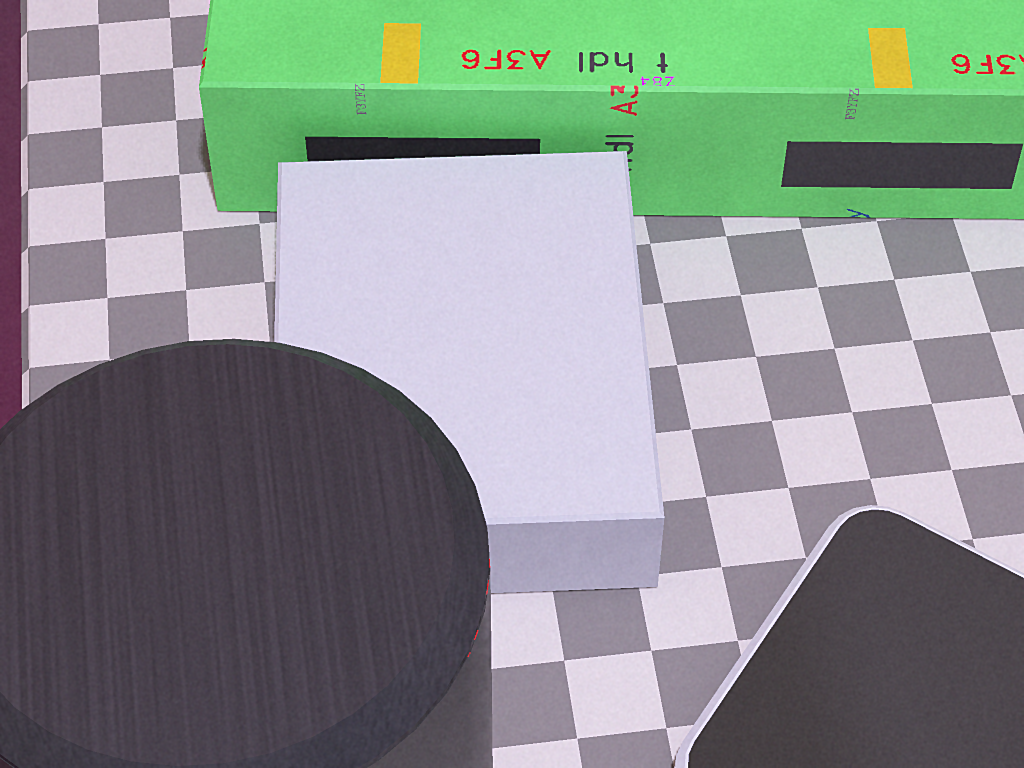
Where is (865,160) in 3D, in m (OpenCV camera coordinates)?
(0.068, -0.043, 0.443)

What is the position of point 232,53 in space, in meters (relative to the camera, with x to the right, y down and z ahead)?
(-0.053, -0.063, 0.433)

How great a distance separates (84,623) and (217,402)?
34 millimetres

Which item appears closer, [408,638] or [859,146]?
[408,638]

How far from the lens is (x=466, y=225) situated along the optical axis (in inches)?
16.72

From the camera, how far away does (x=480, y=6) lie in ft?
1.447

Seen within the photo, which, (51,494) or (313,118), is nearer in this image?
(51,494)

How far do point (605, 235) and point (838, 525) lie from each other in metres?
0.069

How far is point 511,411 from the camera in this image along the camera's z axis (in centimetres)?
39.9

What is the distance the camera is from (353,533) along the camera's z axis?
0.871 feet

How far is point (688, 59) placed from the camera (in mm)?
432

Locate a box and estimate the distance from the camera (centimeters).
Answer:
(495,339), 40.8 centimeters

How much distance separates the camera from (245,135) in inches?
17.30

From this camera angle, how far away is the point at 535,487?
38.9 cm

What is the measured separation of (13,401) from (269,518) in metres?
1.159

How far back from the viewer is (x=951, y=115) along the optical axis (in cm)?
43.2

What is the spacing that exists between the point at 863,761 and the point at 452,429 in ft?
0.293

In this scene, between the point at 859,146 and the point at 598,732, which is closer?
the point at 598,732
